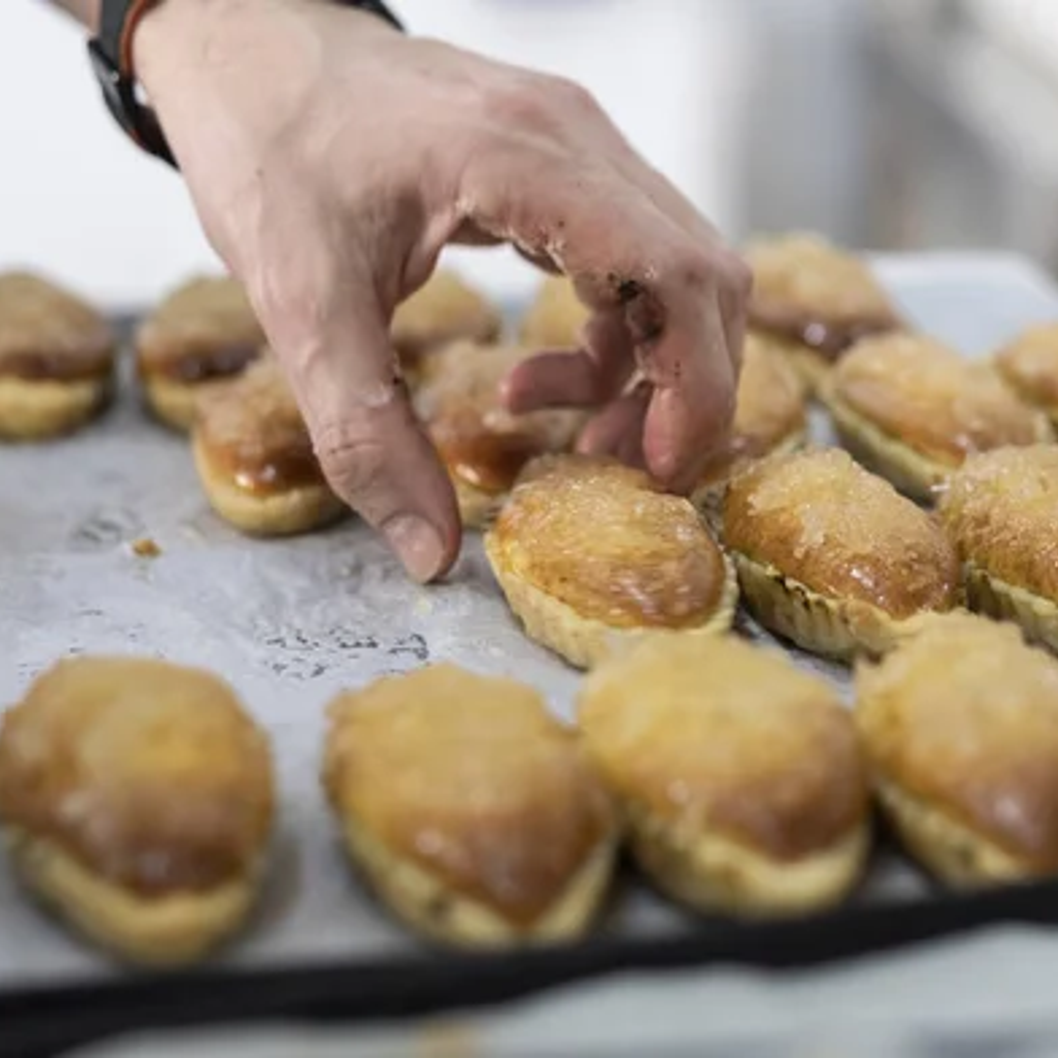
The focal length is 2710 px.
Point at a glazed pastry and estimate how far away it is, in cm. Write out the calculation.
Position in the image: (136, 802)
Endpoints: (55, 667), (217, 945)
Span in pixels = sqrt((217 - 55)^2 + (945 - 667)^2) = 322 px
Actual span: about 6.3 cm
Depth = focal length * actual span / span in pixels = 2710 * 6.3 / 322 = 53.0 cm
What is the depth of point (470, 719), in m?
0.553
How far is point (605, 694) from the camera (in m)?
0.575
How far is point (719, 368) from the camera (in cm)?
67.4
